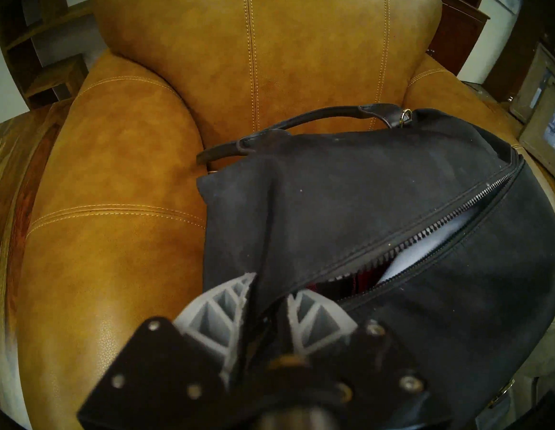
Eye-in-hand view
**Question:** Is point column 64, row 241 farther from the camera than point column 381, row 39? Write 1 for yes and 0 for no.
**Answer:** 0

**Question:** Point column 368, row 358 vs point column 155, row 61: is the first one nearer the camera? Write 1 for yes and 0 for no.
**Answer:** 1

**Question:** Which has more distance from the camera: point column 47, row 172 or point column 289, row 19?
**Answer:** Point column 289, row 19.

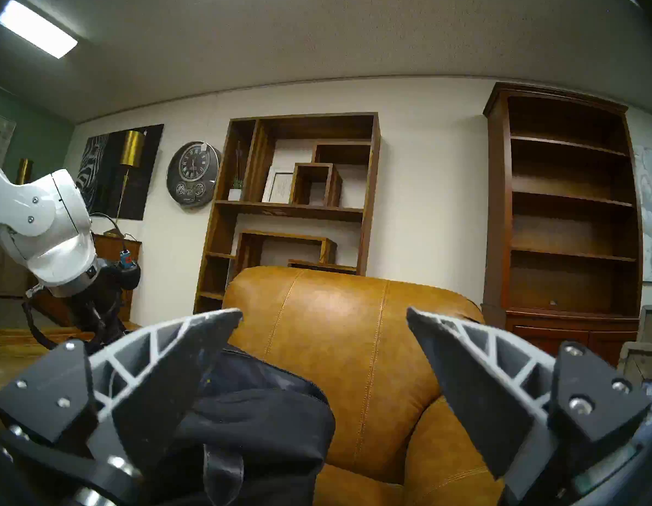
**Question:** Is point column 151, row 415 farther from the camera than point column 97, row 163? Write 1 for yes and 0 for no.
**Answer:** 0

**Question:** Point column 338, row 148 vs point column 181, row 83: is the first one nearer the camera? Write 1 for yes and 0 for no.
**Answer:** 1

